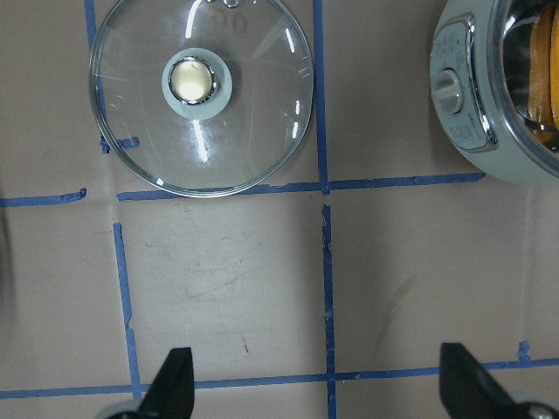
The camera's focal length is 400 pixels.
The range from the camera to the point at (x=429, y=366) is 50.1 centimetres.
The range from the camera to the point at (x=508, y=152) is 33.8 centimetres.
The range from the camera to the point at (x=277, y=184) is 46.0 centimetres.
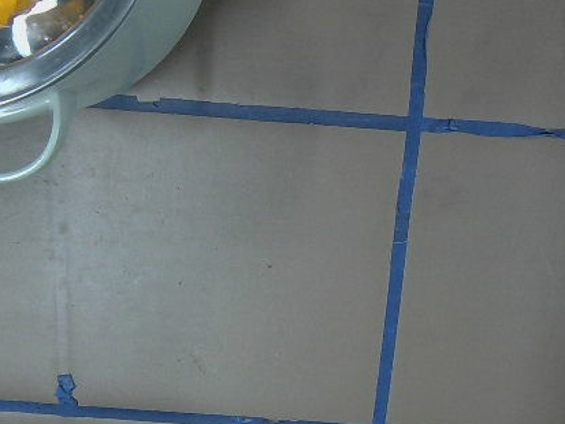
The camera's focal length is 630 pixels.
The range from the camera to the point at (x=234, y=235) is 45.9 centimetres.
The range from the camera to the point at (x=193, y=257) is 46.4 centimetres.
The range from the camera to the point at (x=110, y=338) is 48.2 centimetres.
